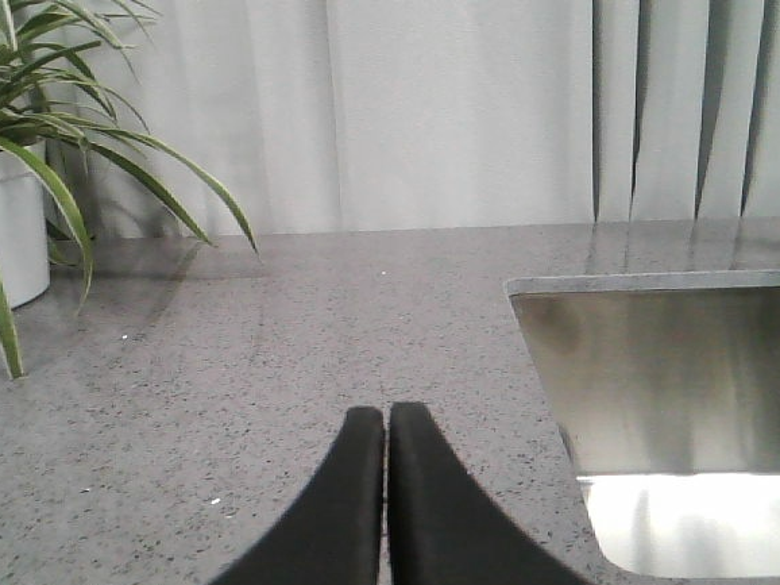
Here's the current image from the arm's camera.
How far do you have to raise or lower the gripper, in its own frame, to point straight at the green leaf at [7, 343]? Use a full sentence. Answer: For the arm to point straight at the green leaf at [7, 343], its up/down shift in the tool frame is 11.5 cm down.
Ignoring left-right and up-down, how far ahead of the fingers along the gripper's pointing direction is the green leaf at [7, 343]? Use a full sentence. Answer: Counting only the direction the gripper points, the green leaf at [7, 343] is ahead of the jaw tips by 29.1 cm.
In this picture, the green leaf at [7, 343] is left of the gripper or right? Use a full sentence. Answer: To grasp the green leaf at [7, 343], the jaws have to slide left.
